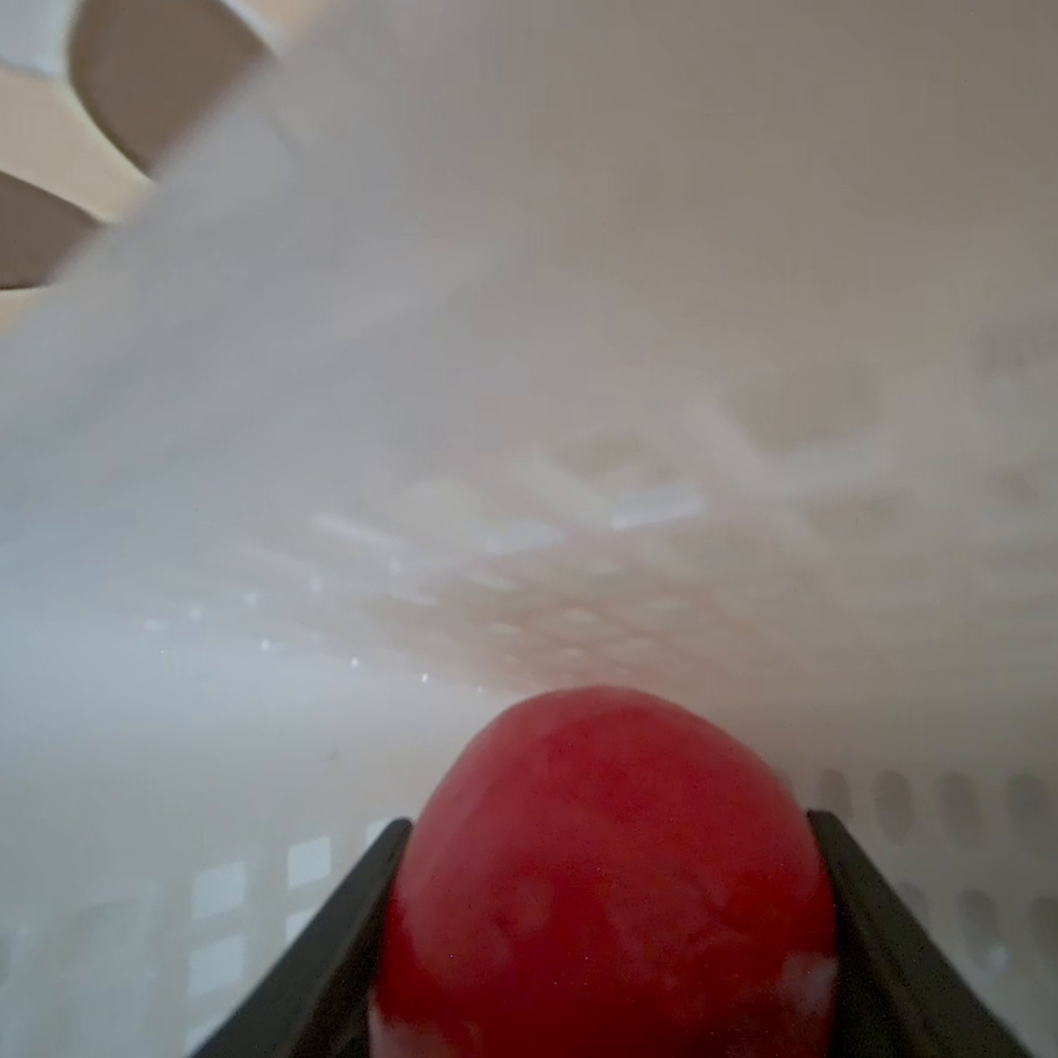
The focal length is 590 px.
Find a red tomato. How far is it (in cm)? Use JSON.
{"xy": [614, 905], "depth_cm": 6.4}
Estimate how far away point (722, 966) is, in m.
0.063
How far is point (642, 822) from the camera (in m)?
0.068
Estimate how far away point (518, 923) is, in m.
0.063
